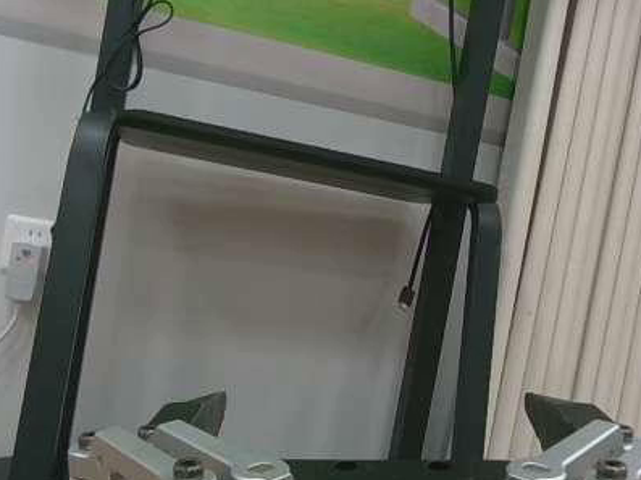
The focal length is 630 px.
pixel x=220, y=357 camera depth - 1.02 m.
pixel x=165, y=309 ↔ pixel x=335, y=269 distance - 0.28 m.
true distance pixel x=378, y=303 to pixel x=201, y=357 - 0.31 m.
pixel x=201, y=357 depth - 1.02 m.
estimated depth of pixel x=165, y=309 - 1.00 m.
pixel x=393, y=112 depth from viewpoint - 1.06 m.
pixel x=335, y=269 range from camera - 1.05 m.
